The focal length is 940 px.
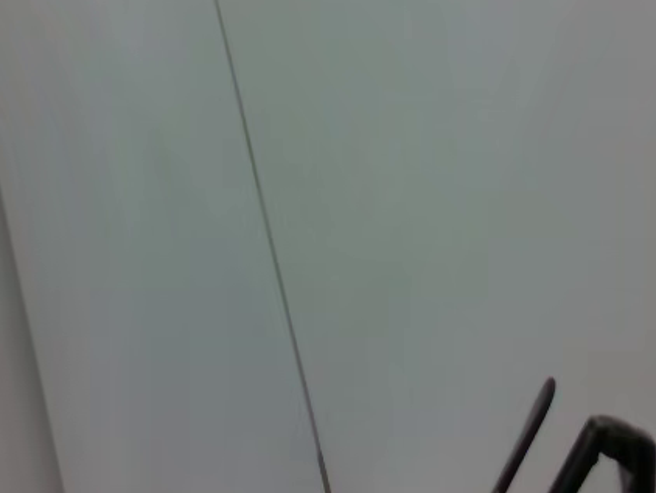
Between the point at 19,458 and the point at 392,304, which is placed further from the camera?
the point at 19,458

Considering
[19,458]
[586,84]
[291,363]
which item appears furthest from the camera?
[19,458]

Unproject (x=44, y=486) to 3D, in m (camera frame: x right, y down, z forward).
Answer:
(-0.304, 0.256, 1.015)

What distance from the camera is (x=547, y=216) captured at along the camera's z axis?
0.518 m

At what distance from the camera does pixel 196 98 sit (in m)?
0.724

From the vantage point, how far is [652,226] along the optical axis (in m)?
0.476

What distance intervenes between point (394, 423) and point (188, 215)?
0.243 meters

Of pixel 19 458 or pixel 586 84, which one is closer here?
pixel 586 84

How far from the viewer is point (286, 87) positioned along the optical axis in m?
0.645

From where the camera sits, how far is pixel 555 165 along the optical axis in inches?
19.95

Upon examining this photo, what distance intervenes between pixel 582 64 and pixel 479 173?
94 millimetres

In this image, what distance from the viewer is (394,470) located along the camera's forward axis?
0.654 m

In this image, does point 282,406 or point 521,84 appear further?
point 282,406

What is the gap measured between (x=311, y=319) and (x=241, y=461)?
0.170m

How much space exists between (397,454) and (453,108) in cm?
24.4

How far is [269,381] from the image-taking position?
2.407 ft

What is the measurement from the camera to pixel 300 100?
0.638 meters

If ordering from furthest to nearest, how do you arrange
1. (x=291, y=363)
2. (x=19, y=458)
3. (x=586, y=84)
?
(x=19, y=458)
(x=291, y=363)
(x=586, y=84)

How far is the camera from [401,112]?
582 mm

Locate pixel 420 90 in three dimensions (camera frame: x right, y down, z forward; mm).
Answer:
(56, -94, 568)

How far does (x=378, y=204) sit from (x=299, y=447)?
0.223 metres

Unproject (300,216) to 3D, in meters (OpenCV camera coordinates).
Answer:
(-0.019, -0.021, 0.660)
